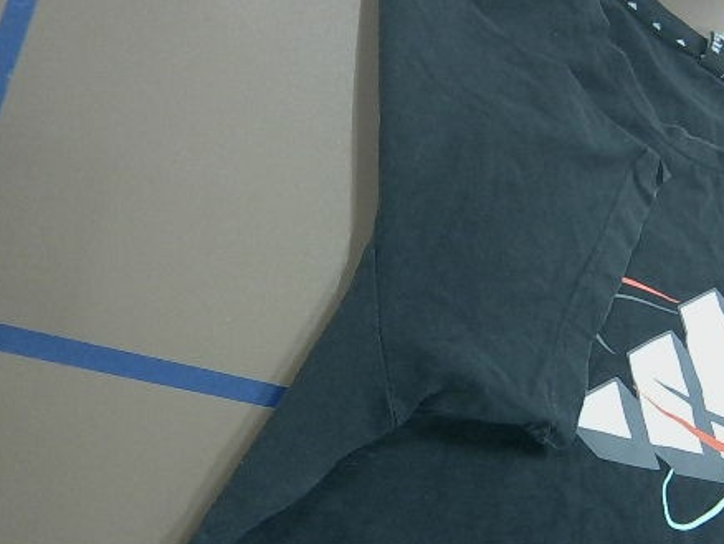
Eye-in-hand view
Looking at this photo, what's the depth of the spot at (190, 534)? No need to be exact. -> Maybe 30 centimetres.
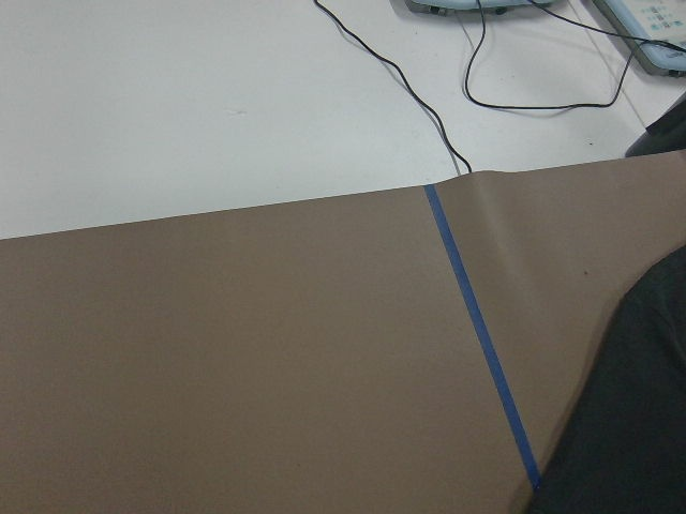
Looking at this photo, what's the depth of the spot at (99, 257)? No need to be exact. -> Maybe 40 centimetres.
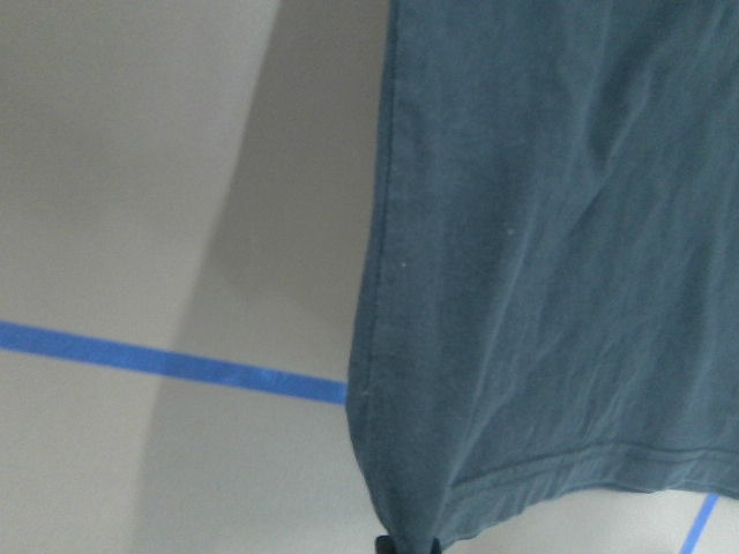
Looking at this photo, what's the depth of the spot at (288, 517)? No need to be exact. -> Maybe 23 centimetres.
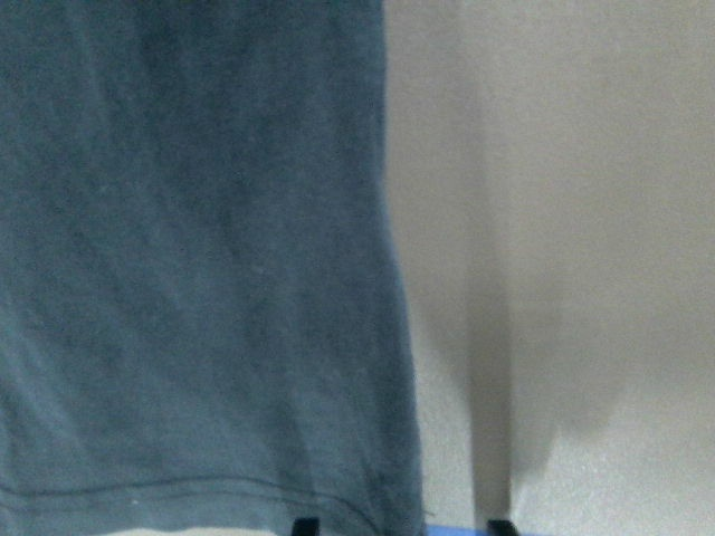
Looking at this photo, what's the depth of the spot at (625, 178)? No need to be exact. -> Maybe 11 centimetres.
